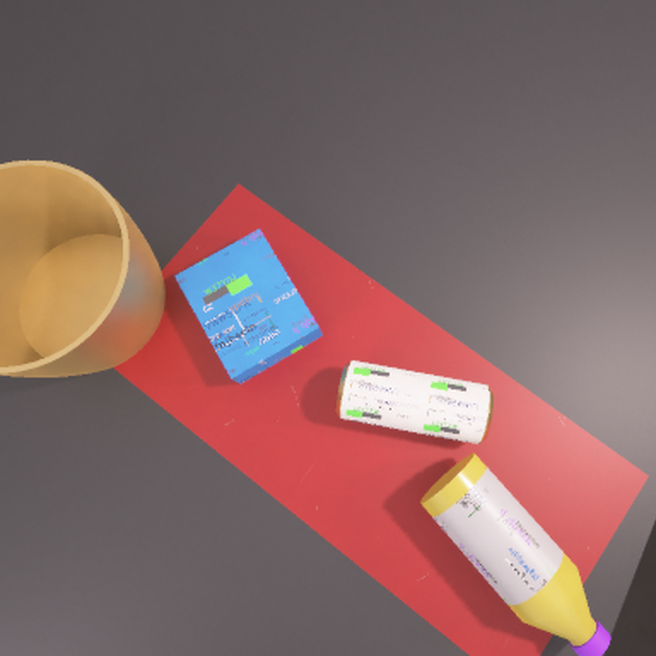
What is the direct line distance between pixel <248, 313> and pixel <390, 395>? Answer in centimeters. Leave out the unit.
15.2
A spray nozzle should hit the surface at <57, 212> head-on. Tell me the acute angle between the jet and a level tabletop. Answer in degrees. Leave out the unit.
10
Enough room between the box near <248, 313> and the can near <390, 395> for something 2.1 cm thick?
yes
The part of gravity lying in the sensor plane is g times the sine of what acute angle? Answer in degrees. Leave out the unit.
14
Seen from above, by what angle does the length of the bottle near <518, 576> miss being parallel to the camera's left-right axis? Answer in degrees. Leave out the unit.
50
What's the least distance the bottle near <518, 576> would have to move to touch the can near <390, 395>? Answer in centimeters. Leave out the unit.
0.9
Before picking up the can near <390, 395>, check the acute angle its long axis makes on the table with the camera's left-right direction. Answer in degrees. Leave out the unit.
12
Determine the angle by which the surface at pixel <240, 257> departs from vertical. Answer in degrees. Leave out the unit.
90
